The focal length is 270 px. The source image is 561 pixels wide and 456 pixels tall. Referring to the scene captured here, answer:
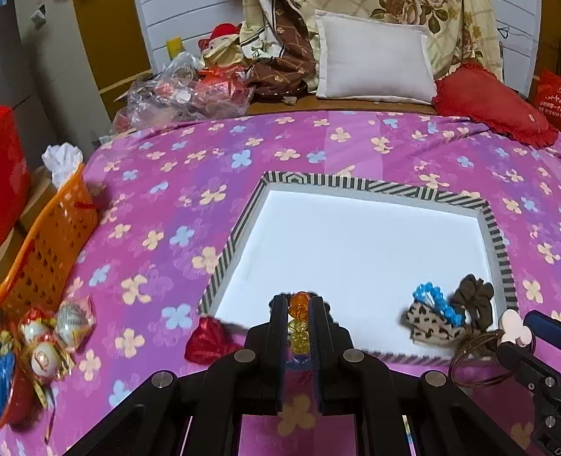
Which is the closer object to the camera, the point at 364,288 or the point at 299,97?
the point at 364,288

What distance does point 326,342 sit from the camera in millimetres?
81

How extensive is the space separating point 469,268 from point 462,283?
0.052 meters

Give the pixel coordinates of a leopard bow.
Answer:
[429, 325]

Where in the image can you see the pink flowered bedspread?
[169, 201]

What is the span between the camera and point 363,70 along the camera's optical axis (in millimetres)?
706

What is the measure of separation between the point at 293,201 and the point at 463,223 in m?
0.250

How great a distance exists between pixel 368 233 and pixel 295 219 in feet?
0.322

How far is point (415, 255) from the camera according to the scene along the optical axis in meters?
0.294

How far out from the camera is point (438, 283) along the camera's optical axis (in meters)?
0.264

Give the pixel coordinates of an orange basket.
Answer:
(39, 245)

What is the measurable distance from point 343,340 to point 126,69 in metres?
1.336

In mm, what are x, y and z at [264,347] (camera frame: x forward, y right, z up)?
(80, -6, -38)

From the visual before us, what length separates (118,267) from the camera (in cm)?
34.7

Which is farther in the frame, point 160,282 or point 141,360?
point 160,282

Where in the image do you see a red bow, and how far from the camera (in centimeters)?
(206, 340), 23.6 centimeters

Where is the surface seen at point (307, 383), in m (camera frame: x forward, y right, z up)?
(0.216, 0.023, -0.144)

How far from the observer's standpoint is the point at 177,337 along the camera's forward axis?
0.865ft

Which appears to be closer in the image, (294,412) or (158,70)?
(294,412)

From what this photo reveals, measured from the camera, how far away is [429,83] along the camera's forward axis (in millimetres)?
691

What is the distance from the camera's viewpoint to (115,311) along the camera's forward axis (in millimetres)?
292
